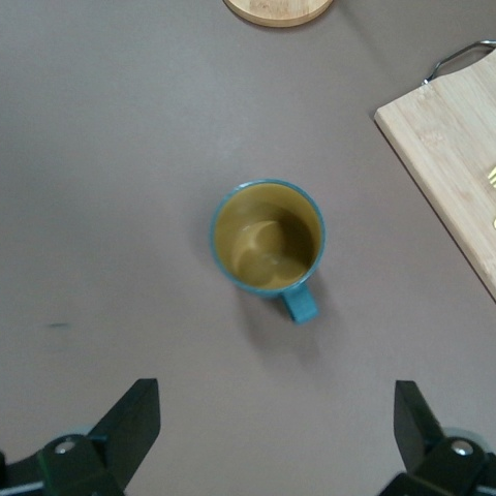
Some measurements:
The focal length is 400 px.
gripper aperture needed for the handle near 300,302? Roughly 2.1 centimetres.
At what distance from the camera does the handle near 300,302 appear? Roughly 29.8 centimetres.
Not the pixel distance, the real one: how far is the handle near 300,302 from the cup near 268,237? Roughly 10.2 centimetres.
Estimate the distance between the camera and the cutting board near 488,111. Roughly 40.3 centimetres.
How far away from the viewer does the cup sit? Roughly 38.1 centimetres.
